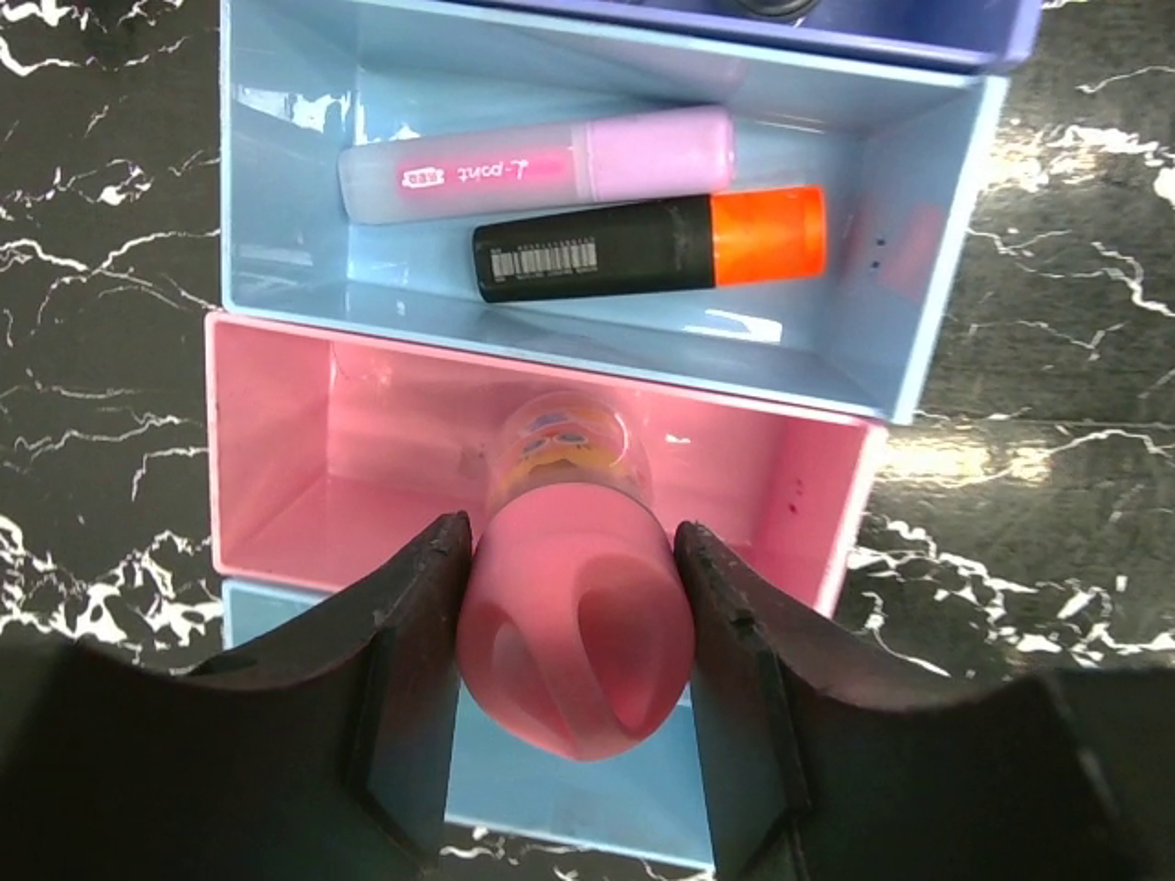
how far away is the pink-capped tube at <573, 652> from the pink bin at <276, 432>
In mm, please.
143 millimeters.
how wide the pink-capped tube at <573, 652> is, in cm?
3.8 centimeters.
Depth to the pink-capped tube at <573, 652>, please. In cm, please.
11.6 centimeters.
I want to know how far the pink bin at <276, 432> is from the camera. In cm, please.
21.8 centimeters.
